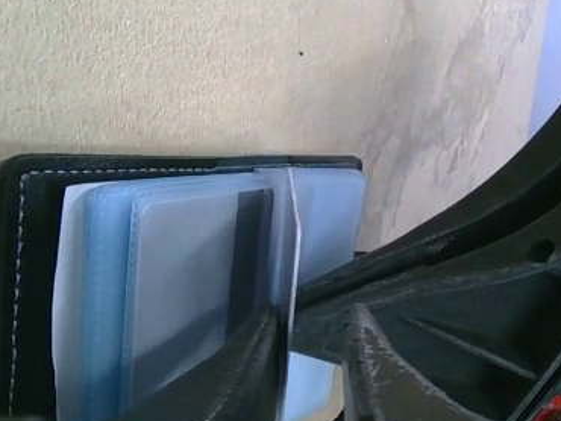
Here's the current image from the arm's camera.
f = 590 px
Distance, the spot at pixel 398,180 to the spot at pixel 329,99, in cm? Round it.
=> 9 cm.
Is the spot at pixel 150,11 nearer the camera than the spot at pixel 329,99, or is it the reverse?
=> The spot at pixel 150,11.
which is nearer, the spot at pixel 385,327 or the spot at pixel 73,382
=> The spot at pixel 73,382.
